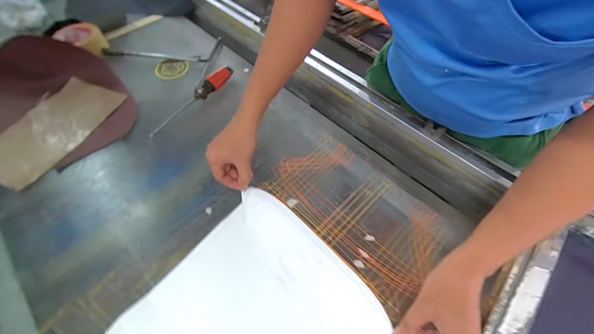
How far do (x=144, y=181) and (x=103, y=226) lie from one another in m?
0.097

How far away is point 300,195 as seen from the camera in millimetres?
470

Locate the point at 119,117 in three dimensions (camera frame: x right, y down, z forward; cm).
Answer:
(-37.8, -10.6, 56.4)

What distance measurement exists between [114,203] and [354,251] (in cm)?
41.3

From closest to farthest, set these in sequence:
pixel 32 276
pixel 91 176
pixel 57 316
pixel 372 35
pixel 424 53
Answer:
pixel 424 53 < pixel 57 316 < pixel 32 276 < pixel 91 176 < pixel 372 35

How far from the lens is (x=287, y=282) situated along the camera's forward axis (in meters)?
0.396

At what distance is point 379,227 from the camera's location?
439 mm

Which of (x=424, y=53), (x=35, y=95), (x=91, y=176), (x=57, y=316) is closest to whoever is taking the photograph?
(x=424, y=53)

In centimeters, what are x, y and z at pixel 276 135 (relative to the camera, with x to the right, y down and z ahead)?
(-4.2, -6.5, 54.7)

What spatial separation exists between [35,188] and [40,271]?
147mm

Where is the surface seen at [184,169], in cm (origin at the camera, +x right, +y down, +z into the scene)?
(-21.9, 0.6, 51.4)

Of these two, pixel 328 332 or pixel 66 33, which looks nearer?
pixel 328 332

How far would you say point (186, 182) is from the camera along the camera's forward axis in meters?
0.498

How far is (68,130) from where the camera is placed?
21.14 inches

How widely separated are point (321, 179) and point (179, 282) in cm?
28.0

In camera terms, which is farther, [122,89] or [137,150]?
[122,89]

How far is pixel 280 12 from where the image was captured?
0.388 m

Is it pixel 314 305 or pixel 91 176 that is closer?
pixel 314 305

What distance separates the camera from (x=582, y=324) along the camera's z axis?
0.331 m

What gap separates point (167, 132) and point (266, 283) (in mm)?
357

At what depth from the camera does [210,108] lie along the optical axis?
1.905 ft

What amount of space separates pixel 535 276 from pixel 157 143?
63.7 centimetres

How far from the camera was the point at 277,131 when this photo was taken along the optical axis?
552mm
